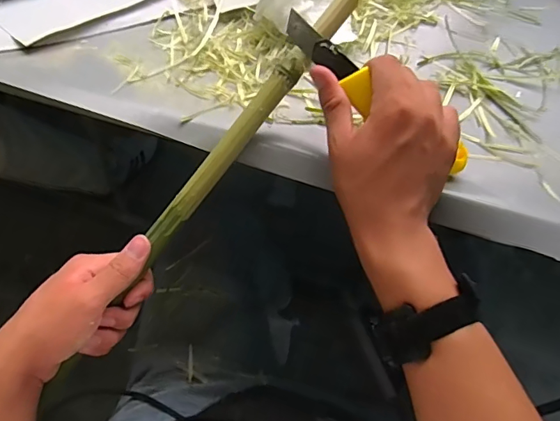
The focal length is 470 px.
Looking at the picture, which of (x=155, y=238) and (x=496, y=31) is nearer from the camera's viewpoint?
(x=155, y=238)

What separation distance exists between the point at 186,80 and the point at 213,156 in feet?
0.334

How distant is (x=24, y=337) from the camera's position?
0.320 m

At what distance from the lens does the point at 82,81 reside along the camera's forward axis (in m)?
0.413

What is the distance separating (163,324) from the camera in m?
0.563

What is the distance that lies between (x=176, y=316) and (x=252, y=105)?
30.4cm

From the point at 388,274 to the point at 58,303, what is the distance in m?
0.237

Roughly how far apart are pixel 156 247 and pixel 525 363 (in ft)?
4.020

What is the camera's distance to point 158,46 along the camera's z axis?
45.6 cm

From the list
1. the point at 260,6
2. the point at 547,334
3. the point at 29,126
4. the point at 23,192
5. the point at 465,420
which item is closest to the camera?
the point at 465,420

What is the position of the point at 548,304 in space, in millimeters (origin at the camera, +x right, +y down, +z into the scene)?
(727, 257, 1305)

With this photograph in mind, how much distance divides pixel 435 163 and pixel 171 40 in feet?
0.920

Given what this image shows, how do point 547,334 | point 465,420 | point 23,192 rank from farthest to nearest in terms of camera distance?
1. point 547,334
2. point 23,192
3. point 465,420

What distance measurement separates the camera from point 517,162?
1.349 ft

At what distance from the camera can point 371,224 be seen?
33.4 cm

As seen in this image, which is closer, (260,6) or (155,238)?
(155,238)

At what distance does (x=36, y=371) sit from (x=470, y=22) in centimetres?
52.9

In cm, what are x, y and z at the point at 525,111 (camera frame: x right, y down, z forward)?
(22.6, -9.1, 45.1)

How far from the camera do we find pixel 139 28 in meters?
0.470

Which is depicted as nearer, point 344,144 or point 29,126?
point 344,144

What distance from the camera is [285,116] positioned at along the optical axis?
0.413 metres

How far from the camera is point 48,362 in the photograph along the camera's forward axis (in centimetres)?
32.4

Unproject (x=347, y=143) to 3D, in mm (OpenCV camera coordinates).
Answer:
(48, -48, 348)
